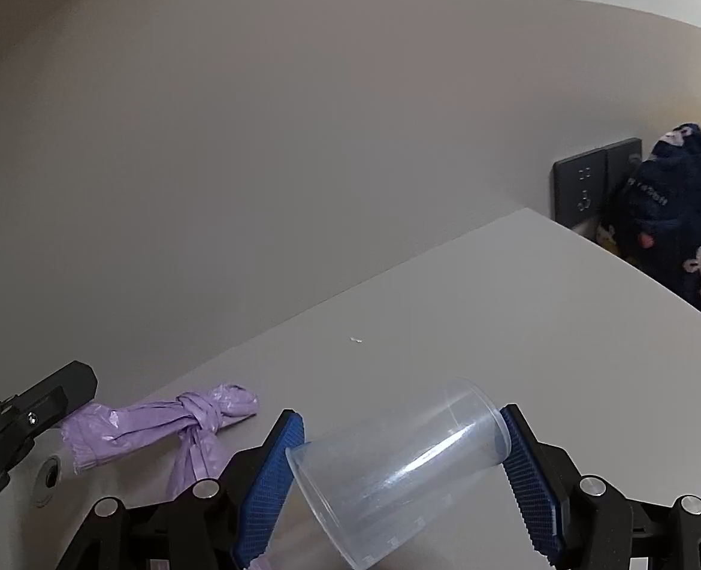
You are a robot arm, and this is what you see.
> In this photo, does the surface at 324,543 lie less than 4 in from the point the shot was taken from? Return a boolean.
false
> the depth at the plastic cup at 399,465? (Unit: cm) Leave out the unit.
8.3
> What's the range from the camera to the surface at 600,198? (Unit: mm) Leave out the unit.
352
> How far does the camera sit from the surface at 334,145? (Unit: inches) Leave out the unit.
10.0
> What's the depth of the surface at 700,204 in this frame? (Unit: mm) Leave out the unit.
242
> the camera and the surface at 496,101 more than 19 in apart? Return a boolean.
false
